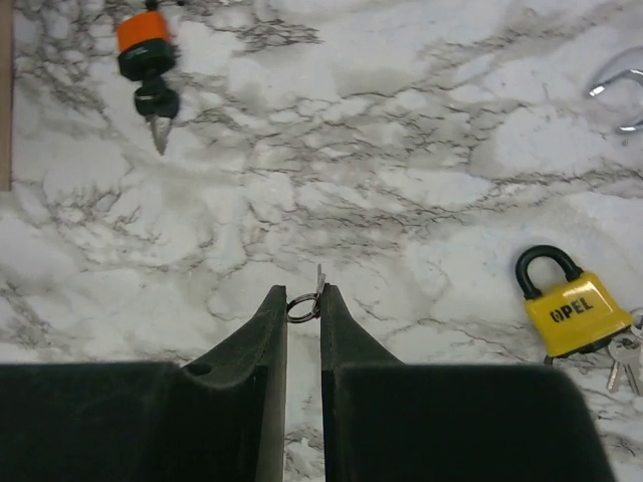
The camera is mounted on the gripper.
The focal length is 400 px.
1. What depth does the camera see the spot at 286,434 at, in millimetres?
316 millimetres
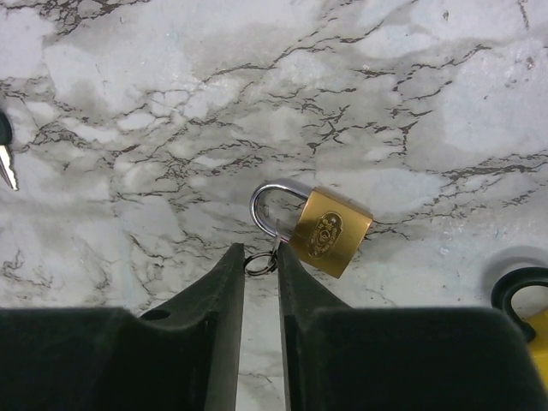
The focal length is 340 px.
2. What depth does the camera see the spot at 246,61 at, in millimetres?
157 millimetres
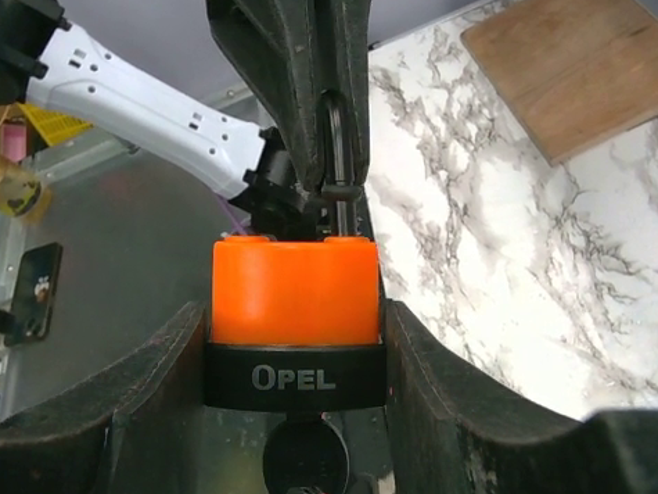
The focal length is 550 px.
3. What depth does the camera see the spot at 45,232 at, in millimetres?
819 millimetres
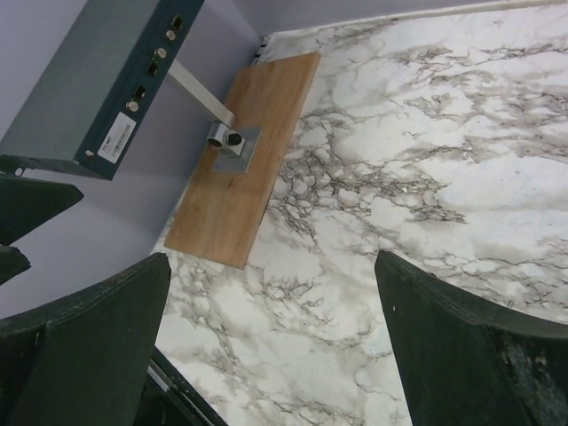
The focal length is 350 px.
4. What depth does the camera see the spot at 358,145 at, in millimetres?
549 millimetres
